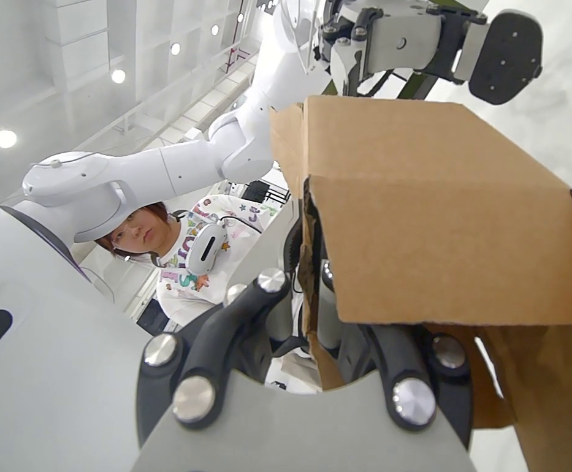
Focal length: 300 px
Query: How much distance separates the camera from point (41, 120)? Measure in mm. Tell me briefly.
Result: In this image, the depth of point (41, 120) is roughly 3767 mm.
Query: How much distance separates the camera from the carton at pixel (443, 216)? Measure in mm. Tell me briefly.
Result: In this image, the depth of the carton at pixel (443, 216) is roughly 75 mm.
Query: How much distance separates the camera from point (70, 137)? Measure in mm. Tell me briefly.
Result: In this image, the depth of point (70, 137) is roughly 4197 mm.
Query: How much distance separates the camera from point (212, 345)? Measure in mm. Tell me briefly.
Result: In this image, the depth of point (212, 345) is roughly 72 mm.
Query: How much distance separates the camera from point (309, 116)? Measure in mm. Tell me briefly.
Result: In this image, the depth of point (309, 116) is roughly 113 mm.
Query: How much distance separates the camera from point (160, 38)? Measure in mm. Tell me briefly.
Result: In this image, the depth of point (160, 38) is roughly 4461 mm.
